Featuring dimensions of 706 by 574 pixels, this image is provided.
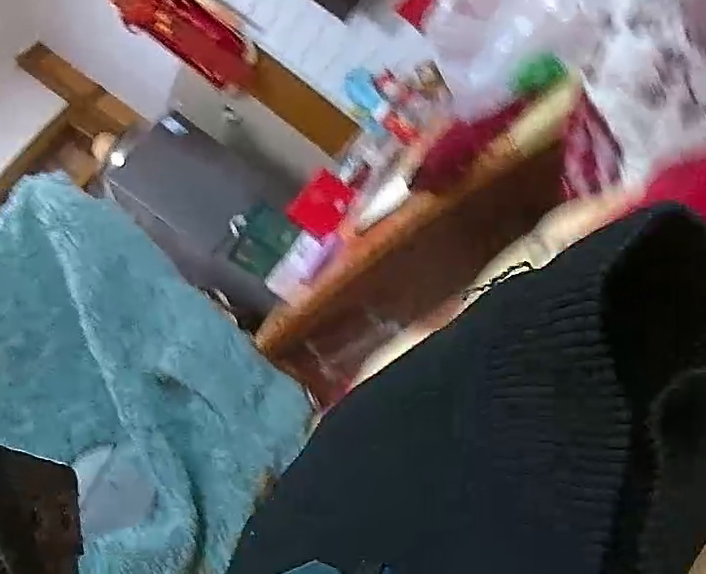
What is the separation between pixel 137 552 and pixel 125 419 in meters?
0.14

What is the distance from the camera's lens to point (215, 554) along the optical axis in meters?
0.56

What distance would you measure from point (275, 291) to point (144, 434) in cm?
137.3

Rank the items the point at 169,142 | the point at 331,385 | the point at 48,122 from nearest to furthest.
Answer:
the point at 331,385
the point at 169,142
the point at 48,122

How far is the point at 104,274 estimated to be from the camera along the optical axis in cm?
65.6

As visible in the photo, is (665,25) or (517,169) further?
(517,169)

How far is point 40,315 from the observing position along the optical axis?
2.240 feet

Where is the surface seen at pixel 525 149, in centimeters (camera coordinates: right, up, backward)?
(21.7, 18.7, -75.9)

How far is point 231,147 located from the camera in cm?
349.3

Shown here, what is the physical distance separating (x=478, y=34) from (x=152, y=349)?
0.62 m

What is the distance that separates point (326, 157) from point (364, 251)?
2.12 meters

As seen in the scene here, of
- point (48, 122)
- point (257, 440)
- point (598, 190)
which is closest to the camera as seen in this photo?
point (598, 190)

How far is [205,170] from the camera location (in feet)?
10.18

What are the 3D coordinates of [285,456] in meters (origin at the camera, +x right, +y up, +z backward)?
(-0.073, -0.170, -0.601)

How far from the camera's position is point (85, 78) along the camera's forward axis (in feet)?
12.07

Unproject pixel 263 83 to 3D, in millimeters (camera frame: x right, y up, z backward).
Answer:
(-493, 1049, -2954)

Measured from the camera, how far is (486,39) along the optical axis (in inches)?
32.29

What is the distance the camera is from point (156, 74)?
335.0 centimetres

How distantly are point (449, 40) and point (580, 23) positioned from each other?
0.754 feet

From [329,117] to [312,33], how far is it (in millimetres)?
495

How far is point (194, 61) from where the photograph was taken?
2979 millimetres

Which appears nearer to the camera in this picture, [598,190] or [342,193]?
[598,190]

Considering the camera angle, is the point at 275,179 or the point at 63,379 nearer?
the point at 63,379
